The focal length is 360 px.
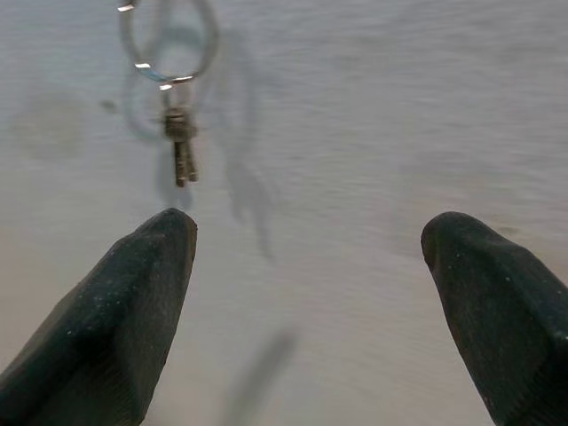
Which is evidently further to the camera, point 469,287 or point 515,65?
point 515,65

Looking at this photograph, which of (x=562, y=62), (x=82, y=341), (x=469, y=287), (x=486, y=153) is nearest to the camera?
(x=82, y=341)

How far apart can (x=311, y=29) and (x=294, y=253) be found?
0.354ft

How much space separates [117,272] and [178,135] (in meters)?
0.126

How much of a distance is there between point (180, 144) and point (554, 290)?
0.164 metres

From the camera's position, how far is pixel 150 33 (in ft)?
0.532

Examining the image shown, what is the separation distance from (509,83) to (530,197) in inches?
1.64

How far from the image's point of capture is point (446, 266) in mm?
91

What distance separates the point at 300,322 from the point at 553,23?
0.179 meters

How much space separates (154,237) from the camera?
0.079 metres

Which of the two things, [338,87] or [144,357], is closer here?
[144,357]

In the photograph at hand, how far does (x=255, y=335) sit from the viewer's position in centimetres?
24.2

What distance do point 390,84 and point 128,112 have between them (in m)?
0.136

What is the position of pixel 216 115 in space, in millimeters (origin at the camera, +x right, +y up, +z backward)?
(-32, 43, -170)

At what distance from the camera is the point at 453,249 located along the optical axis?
0.087 metres

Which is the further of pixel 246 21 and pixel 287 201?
pixel 287 201

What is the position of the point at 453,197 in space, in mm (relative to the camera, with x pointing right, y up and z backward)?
(67, 4, -140)

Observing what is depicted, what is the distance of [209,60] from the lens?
157 mm

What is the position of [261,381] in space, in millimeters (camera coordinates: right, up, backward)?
(-16, -129, -265)

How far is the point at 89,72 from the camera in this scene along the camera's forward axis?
0.189 m

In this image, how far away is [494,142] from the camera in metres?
0.125

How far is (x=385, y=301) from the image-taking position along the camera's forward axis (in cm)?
17.7

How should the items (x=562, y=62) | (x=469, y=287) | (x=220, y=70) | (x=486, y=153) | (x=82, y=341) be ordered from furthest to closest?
1. (x=220, y=70)
2. (x=486, y=153)
3. (x=562, y=62)
4. (x=469, y=287)
5. (x=82, y=341)
